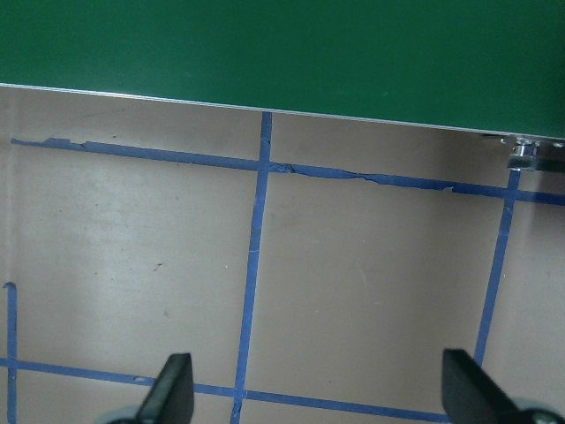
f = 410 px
Is the spot at x=416, y=26 or is the spot at x=131, y=200 the farther one from the camera? the spot at x=131, y=200
How far back from the lens is the spot at x=48, y=15? 317 millimetres
Please compare the spot at x=146, y=374 and the spot at x=458, y=374 and say which is nearer to the camera. the spot at x=458, y=374
What's the spatial distance between the spot at x=131, y=200 and the spot at x=397, y=137? 265 millimetres
